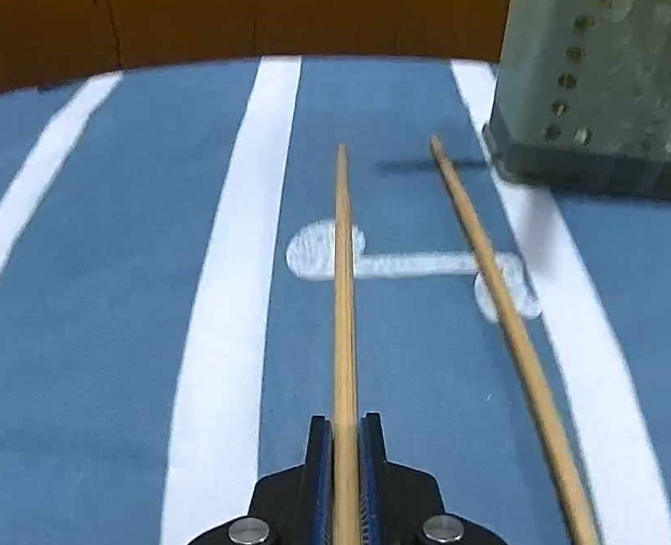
Where along the depth axis is the surface at (287, 382), counting from the camera in centimetres? Return JSON.
=> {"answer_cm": 16.6}
If you measured from the camera, would the surface at (105, 131) or the blue-and-white striped cloth at (60, 305) be closer? Return JSON.
=> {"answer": "blue-and-white striped cloth at (60, 305)"}
Of the two, the surface at (93, 522) and the green perforated holder at (636, 41), which is closest to the camera? Return JSON.
=> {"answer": "surface at (93, 522)"}
Distance of the surface at (538, 408) from the lens in centimetres? Return JSON.
=> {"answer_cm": 15.3}
How far is the surface at (505, 381) from the surface at (93, 522) in centimetres? Return JSON.
=> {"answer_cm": 14.3}
How far away from the viewer does the surface at (505, 381) sit in centimetres? Return JSON.
=> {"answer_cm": 16.6}
When you look at this photo, can you tell me which of the two, the surface at (348, 34) or the surface at (584, 461), is positioned farther away from the camera that took it? Return JSON.
=> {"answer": "surface at (348, 34)"}
Measure the surface at (538, 408) to the blue-and-white striped cloth at (60, 305), straight line. In centimetres, please. Return JSON.
=> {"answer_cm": 18.6}
